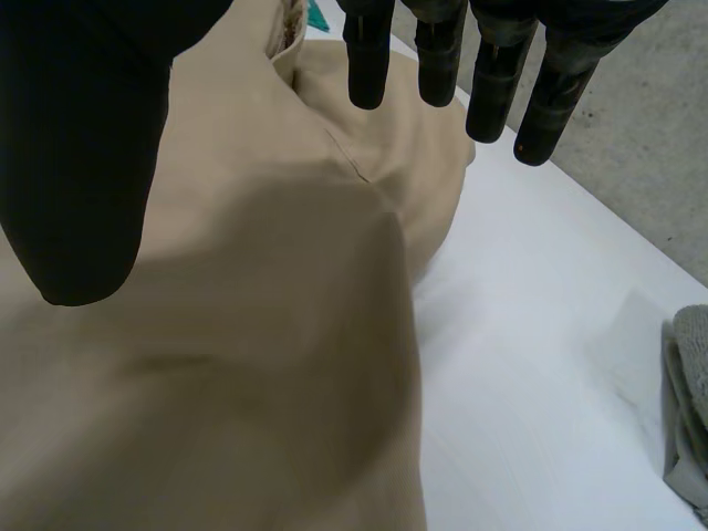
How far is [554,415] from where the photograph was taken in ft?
0.809

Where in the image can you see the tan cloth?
(256, 354)

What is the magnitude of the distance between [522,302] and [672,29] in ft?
1.474

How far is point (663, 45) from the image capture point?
0.523 meters

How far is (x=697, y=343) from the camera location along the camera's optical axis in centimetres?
31.6

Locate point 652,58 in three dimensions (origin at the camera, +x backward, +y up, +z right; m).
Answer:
(-0.533, 0.252, 0.373)

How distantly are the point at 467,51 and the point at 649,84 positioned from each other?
255 mm

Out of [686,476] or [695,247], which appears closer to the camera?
[686,476]

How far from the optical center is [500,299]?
30.3 cm

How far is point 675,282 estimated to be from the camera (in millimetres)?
511

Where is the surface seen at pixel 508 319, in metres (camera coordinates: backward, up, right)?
(-0.290, -0.038, 0.105)

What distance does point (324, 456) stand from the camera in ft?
0.544

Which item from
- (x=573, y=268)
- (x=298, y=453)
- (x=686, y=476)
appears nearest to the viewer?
(x=298, y=453)

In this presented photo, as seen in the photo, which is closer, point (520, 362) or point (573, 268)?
point (520, 362)

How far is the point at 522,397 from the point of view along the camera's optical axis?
9.64 inches

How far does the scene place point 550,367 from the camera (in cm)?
27.5

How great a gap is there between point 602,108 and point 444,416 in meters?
0.549

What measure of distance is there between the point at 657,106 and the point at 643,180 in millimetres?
93
